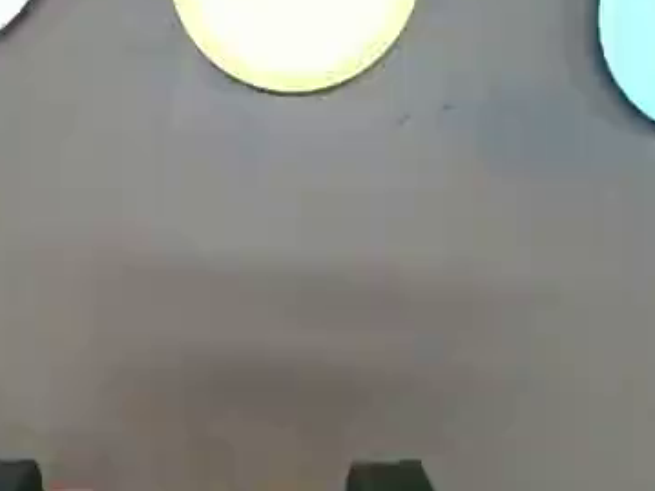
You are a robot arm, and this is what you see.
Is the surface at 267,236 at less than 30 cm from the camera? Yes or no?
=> No.
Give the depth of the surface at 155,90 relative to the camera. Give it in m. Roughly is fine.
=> I'd say 0.54 m.
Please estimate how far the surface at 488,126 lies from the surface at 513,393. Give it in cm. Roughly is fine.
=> That's roughly 21 cm.
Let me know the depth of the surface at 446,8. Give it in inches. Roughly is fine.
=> Roughly 21 in.
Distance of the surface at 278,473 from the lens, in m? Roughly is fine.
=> Roughly 0.58 m from the viewpoint.
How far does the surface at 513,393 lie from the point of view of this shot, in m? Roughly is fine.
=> Around 0.59 m.
